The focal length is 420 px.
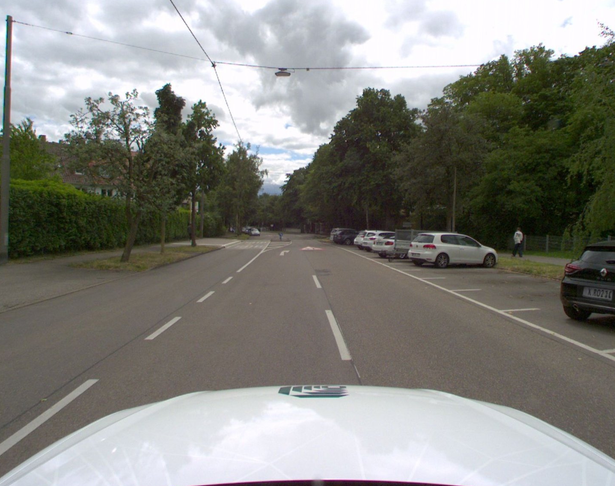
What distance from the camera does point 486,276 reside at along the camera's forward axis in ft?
47.0

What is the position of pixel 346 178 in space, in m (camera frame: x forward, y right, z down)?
(37.79, 3.56, -5.84)

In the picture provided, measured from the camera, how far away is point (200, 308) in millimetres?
8184

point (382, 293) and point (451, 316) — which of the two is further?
point (382, 293)

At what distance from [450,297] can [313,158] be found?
56.9 m

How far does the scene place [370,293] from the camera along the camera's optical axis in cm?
991

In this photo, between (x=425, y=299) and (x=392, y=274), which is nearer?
(x=425, y=299)

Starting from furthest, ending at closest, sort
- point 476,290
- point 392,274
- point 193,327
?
1. point 392,274
2. point 476,290
3. point 193,327

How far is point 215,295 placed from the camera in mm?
9854

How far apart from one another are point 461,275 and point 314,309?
8.25 meters

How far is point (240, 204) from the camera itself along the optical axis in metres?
55.4

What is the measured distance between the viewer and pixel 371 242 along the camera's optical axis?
2775cm

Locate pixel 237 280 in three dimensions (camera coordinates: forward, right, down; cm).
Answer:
(1257, -211, 110)

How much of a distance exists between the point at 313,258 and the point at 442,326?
14762 millimetres

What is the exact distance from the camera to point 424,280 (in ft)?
41.0

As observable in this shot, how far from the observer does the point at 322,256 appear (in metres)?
23.1

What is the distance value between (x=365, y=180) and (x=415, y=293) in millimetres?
27744

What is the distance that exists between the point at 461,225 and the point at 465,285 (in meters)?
26.4

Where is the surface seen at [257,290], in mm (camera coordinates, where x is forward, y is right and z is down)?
(10391, -1252, 1179)

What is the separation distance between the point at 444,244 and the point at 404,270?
2789 mm

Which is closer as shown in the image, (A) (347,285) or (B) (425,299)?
(B) (425,299)

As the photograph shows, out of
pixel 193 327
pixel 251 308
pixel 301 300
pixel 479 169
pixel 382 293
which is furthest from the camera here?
pixel 479 169

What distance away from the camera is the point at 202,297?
9.53m
